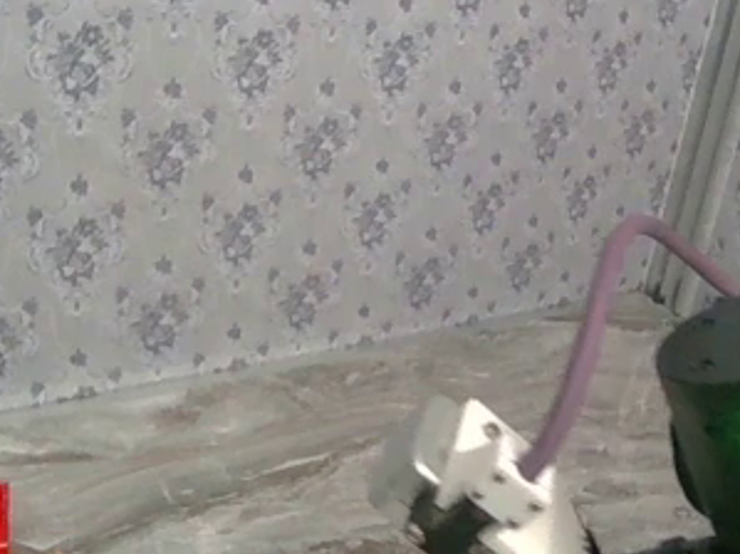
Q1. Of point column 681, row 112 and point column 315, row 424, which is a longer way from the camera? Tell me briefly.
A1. It would be point column 681, row 112.

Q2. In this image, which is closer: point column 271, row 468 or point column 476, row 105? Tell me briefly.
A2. Pretty sure it's point column 271, row 468.

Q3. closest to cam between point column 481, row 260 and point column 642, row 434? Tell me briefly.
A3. Point column 642, row 434 is nearer the lens.

